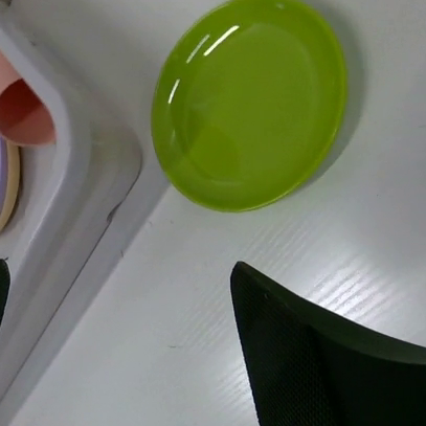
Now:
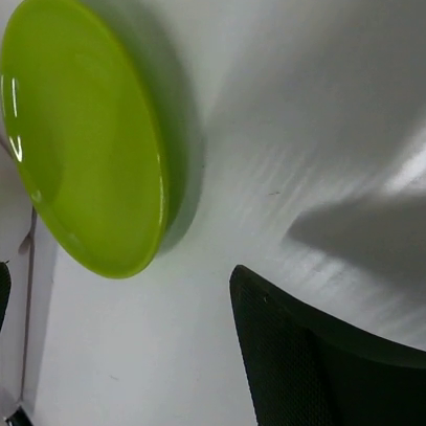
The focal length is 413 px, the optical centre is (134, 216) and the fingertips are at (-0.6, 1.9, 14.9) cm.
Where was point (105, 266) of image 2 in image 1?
[228, 200]
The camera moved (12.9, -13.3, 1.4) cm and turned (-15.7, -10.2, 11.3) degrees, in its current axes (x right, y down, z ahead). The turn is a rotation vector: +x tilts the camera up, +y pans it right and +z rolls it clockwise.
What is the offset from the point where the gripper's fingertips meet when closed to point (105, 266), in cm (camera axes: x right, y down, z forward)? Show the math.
Same point in image 1: (228, 200)
Lens distortion: small
Corrected for the turn = (228, 200) rotated by (15.7, 10.2, -11.3) degrees = (300, 49)
Shift in y = 49 - 266 = -217 px
Pixels from centre = 49 - 216 = -167 px
Depth = (focal length · move down - pixels from centre · move ahead) / shift = (413 · (-13.3) - (-167) · 1.4) / (-217) = (-5492.9 - (-233.8)) / (-217) = -5259.1 / (-217) = 24.2 cm
Right of the camera = (x - centre x) · depth / focal length = (105 - 134) · 24.2 / 413 = -1.7 cm
Down from the camera = (y - centre y) · depth / focal length = (266 - 216) · 24.2 / 413 = 2.9 cm
From the fingertips = (right, down, depth) - fingertips = (-1.7, 2.9, 24.2) - (-0.6, 1.9, 14.9) = (-1.1, 1.0, 9.3) cm
Would closing now pinch that exact spot? no
